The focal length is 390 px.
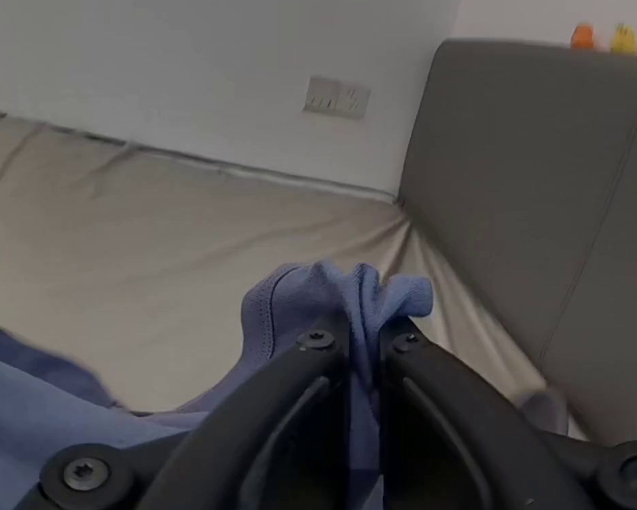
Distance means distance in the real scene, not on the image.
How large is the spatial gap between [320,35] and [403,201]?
0.528m

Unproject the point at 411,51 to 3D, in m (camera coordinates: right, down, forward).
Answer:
(0.259, -0.570, 0.957)

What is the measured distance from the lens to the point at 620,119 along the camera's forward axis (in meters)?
0.376

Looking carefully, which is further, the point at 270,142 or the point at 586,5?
the point at 270,142

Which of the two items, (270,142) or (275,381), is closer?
(275,381)

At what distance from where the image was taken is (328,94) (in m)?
1.011

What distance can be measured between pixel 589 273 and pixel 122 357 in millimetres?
597

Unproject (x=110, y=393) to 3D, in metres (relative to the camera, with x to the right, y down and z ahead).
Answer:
(-0.228, 0.164, 0.381)

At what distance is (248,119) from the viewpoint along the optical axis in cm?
103.0

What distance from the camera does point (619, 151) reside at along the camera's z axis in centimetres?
38.1

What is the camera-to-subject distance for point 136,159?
932 mm

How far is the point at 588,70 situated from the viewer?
1.389 ft

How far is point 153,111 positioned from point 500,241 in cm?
94.8

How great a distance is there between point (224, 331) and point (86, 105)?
868 mm

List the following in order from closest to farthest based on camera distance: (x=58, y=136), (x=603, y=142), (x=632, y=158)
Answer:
(x=632, y=158) < (x=603, y=142) < (x=58, y=136)

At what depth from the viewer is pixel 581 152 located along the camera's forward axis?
0.448 meters

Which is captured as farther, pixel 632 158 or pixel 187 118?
pixel 187 118

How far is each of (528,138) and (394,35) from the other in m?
0.575

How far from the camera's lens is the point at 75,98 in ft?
3.061

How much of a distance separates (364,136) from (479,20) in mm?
473

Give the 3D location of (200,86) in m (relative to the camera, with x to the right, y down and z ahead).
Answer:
(-0.338, -0.446, 0.963)

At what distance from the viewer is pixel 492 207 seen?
67.1 cm

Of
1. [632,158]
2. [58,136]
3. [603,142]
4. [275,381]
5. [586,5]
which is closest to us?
[275,381]
